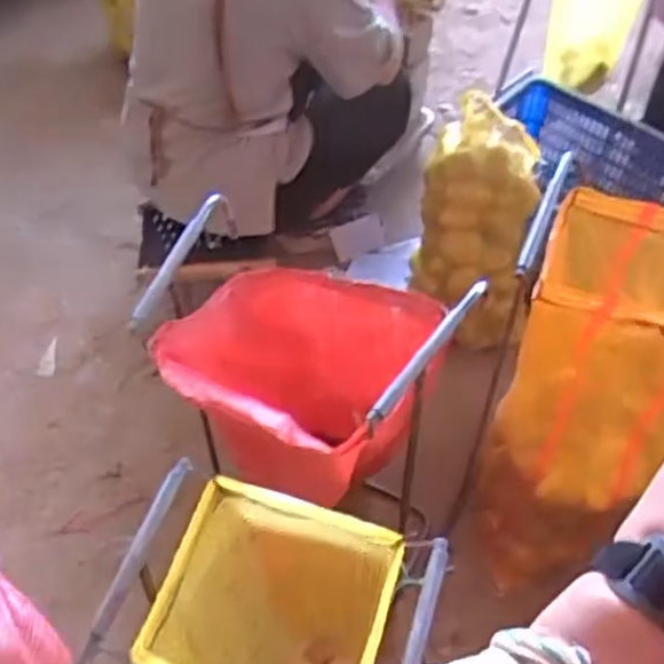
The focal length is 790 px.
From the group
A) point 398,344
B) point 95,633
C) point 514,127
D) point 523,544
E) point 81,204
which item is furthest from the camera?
point 81,204

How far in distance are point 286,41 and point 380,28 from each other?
0.162 m

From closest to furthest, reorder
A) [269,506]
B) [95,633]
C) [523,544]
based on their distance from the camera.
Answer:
[95,633] < [269,506] < [523,544]

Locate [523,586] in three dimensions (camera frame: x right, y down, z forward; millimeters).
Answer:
(316, 420, 1276)

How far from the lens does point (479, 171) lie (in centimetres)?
138.5

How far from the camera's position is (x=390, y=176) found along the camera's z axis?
176.0 cm

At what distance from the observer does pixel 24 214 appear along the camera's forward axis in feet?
5.397

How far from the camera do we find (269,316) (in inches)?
38.28

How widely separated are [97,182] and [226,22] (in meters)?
0.611

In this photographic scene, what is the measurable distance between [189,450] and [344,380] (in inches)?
18.73

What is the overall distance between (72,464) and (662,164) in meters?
1.303

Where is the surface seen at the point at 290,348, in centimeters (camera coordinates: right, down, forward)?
(-5.4, 2.2, 102.8)

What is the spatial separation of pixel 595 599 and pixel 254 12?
43.67 inches

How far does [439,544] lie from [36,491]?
100.2cm

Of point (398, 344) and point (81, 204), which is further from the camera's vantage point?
point (81, 204)

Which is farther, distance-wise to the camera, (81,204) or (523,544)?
(81,204)

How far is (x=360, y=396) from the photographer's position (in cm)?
112.8

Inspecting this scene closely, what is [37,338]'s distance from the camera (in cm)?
162.9

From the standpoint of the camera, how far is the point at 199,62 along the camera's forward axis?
131.2 cm

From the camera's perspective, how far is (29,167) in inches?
66.09

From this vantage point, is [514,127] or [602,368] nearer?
[602,368]

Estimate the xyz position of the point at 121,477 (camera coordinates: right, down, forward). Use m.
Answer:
(-0.393, 0.274, 1.463)

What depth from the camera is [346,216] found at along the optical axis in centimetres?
173.4
